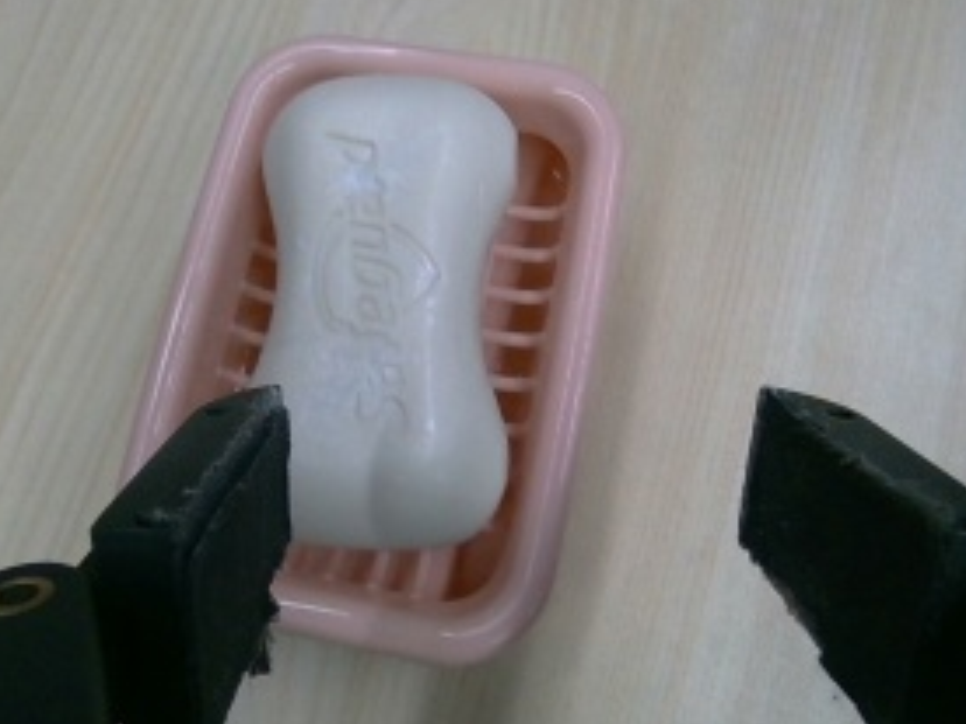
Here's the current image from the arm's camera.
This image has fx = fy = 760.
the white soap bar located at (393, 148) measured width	0.036 m
